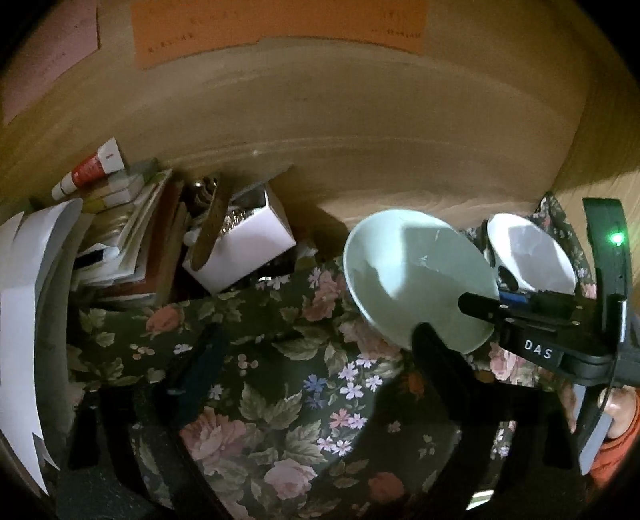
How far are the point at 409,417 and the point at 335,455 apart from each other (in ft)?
0.20

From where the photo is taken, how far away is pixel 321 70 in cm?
13.4

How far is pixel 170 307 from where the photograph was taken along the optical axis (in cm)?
10.6

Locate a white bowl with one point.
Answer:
(532, 251)

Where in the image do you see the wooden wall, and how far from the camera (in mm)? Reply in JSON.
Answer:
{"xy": [360, 140], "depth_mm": 184}

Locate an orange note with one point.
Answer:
(279,28)

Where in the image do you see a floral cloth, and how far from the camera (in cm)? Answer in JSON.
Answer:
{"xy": [279, 379], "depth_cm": 16.8}

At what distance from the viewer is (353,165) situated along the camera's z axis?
0.20m

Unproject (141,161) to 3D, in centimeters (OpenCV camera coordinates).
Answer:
(-14.4, -7.7, 14.8)

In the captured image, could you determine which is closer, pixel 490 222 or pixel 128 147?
pixel 128 147

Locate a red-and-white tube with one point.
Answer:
(92, 168)

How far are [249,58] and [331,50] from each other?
0.06 m

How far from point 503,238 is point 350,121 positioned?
0.25 meters

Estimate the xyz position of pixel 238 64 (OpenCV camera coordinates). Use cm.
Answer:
(-5.4, -12.8, 11.9)

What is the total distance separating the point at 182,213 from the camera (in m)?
0.16

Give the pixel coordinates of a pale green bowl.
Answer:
(416, 275)

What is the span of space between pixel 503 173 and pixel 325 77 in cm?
24.9

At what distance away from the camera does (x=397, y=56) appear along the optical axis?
0.13 metres

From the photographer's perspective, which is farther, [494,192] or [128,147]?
[494,192]

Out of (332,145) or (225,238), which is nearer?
(225,238)

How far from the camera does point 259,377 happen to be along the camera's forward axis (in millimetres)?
169

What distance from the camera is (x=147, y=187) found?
133 mm

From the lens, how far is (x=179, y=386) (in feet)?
0.21
